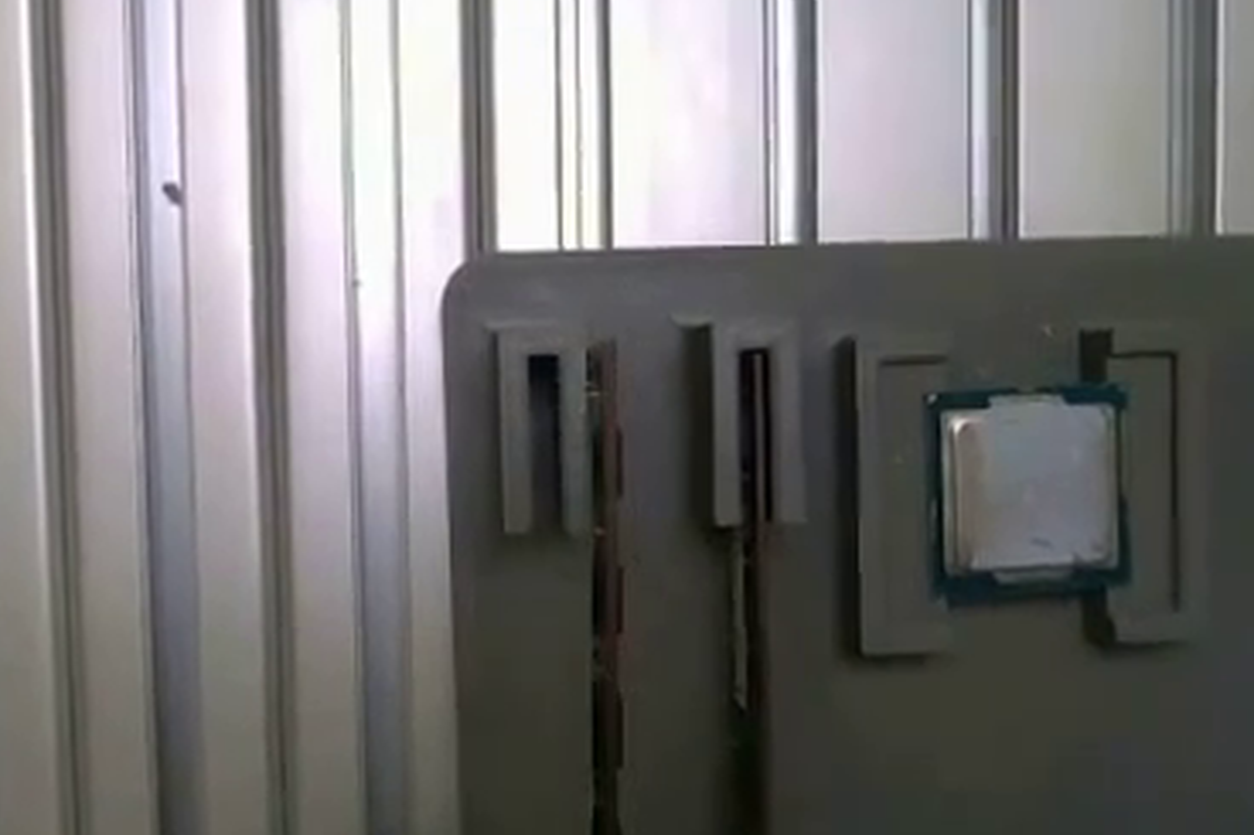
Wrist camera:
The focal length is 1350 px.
**Question:** Estimate, in the real 3D scene, the distance from the square processor located at 1030,461 to the grey parts tray located at 1023,788.
1) 0.06 m
2) 0.02 m
3) 0.04 m
4) 0.03 m
**Answer:** 1) 0.06 m

**Question:** Would you mind estimating how wide the square processor is?
1) 0.02 m
2) 0.04 m
3) 0.10 m
4) 0.06 m
**Answer:** 2) 0.04 m

**Question:** depth of the grey parts tray
1) 0.14 m
2) 0.25 m
3) 0.87 m
4) 0.47 m
**Answer:** 2) 0.25 m

**Question:** Where along the depth axis is the square processor, counting from the camera?
1) 0.48 m
2) 0.24 m
**Answer:** 2) 0.24 m

